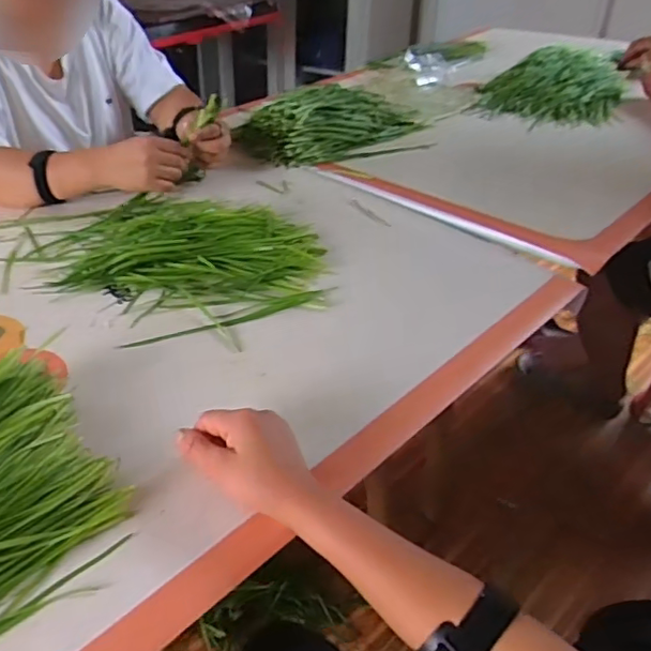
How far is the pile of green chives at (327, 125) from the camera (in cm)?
108.7
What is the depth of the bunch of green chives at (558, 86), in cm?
122.8
